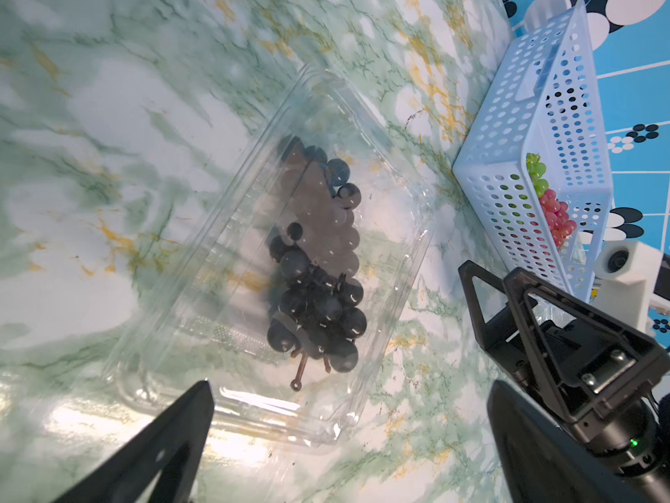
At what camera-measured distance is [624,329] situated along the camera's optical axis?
0.163 meters

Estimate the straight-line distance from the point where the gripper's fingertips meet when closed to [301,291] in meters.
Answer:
0.102

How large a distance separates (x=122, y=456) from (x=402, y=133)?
283 millimetres

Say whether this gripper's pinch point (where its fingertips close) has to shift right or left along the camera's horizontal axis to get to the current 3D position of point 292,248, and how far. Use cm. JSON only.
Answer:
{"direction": "left", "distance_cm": 3.2}

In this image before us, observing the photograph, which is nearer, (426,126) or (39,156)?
(39,156)

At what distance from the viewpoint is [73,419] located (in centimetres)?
15.6

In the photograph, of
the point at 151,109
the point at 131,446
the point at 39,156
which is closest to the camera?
the point at 131,446

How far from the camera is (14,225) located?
135 mm

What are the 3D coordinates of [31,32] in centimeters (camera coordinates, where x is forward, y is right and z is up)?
(13.0, -14.1, 9.5)

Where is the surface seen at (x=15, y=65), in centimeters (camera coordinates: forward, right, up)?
(12.9, -14.5, 7.9)

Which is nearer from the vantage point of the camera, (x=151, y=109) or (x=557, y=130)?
(x=151, y=109)

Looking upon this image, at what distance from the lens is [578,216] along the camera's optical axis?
505 millimetres

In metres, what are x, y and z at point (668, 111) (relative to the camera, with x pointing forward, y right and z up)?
(0.398, 0.507, 0.199)

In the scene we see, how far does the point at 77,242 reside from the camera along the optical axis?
0.148m

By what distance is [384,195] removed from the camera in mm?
270

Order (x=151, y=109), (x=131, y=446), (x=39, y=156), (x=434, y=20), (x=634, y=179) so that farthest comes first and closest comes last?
(x=634, y=179), (x=434, y=20), (x=151, y=109), (x=39, y=156), (x=131, y=446)

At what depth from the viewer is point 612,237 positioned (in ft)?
2.166

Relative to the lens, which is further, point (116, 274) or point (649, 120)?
point (649, 120)

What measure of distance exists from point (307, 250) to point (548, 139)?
0.512m

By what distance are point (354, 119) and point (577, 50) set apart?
36.3 centimetres

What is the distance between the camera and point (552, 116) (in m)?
0.440

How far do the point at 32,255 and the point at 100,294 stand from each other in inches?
1.26

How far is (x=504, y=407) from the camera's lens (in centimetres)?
8.4

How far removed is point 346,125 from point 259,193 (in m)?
0.096

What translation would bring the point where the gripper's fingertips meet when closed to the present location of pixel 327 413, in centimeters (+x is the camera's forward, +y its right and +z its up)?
(15.7, -0.9, -8.7)

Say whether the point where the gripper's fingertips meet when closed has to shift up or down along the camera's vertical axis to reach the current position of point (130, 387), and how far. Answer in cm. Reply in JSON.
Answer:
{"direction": "down", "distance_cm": 2.6}

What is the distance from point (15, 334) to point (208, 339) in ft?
0.283
